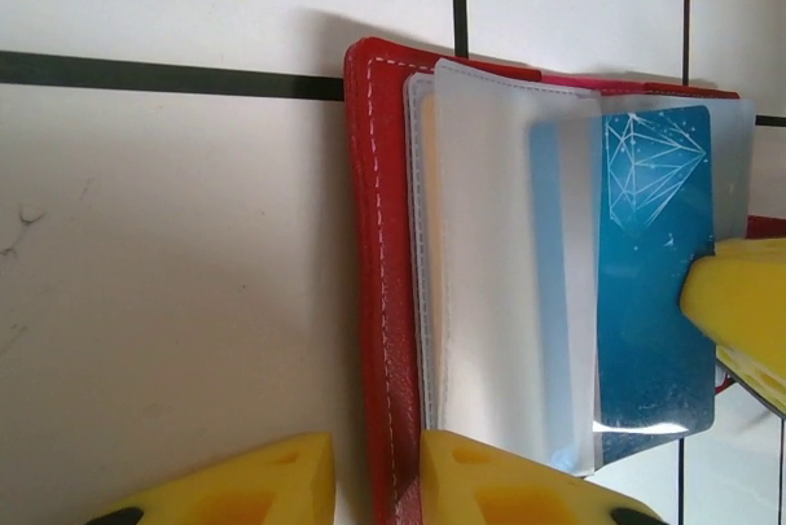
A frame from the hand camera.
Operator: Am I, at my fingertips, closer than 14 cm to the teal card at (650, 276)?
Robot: Yes
